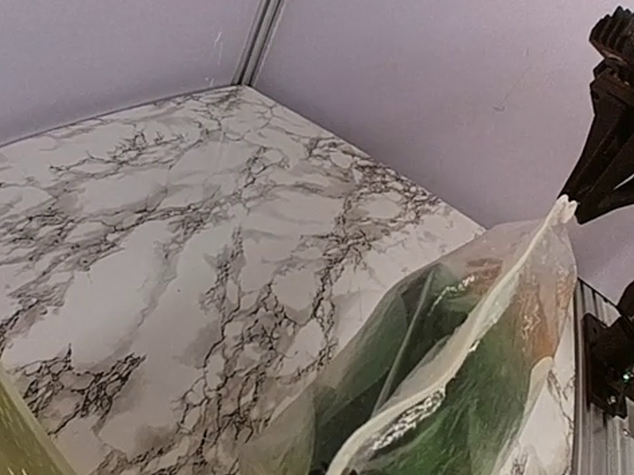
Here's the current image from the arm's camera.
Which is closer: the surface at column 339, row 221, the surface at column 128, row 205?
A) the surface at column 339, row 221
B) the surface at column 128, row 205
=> B
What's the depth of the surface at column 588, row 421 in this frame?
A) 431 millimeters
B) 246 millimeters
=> A
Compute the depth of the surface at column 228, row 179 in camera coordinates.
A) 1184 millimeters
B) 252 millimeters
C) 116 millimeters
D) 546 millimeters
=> D
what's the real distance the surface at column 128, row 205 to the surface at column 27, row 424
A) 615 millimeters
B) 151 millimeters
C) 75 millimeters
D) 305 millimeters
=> D
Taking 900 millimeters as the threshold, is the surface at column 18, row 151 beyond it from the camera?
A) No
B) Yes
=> A
